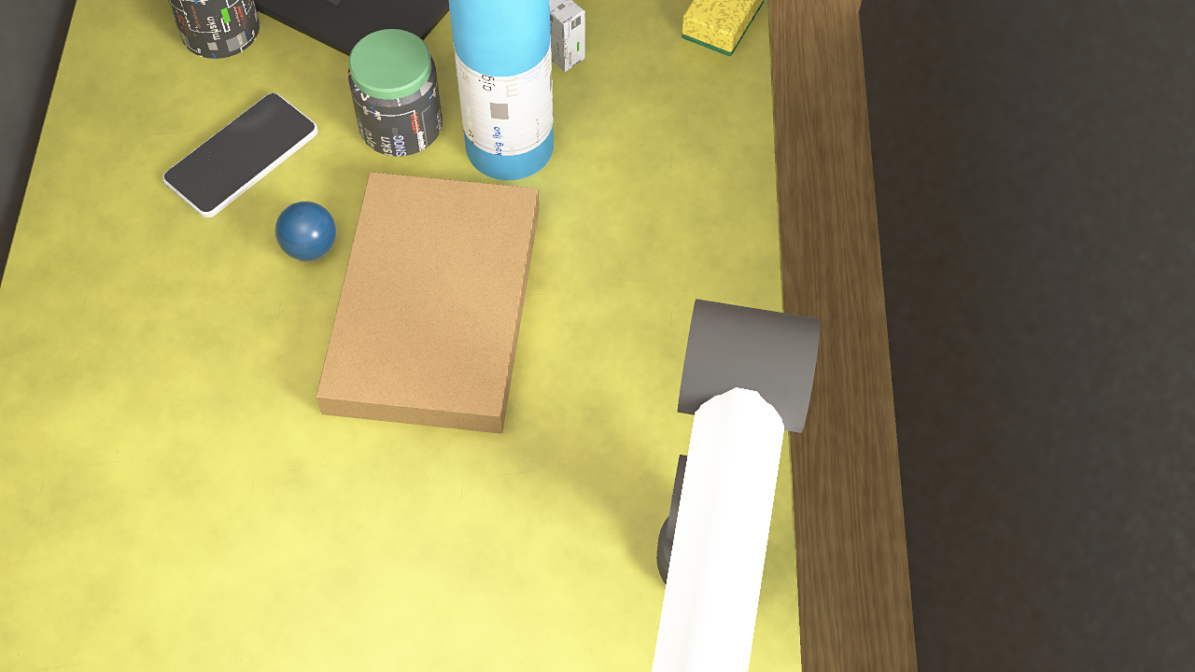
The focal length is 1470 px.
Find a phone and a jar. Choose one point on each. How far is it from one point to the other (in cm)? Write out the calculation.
Phone: pixel (240, 155), depth ≈ 144.6 cm
Jar: pixel (395, 92), depth ≈ 137.3 cm
Offset across the image ≈ 17.0 cm
Depth offset = 144.6 - 137.3 = 7.3 cm
Straight-line distance = √(offset across the image² + depth offset²) = √(17.0² + 7.3²) = 18.5 cm
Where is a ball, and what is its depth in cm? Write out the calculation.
Location: (305, 231)
Edges: (275, 231), (335, 231)
Size in the image = 335 - 275 = 60 px
Real size ≈ 5.4 cm
Depth = focal length × real size / size in the image = 1470 × 5.4 / 60 = 132.3 cm
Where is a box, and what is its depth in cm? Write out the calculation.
Location: (431, 303)
Edges: (342, 287), (521, 316)
Size in the image = √((521 - 342)² + (316 - 287)²) = 181 px
Real size ≈ 16.6 cm
Depth = focal length × real size / size in the image = 1470 × 16.6 / 181 = 134.8 cm
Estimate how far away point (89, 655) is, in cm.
120.1
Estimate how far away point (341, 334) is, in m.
1.315
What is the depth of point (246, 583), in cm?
123.3
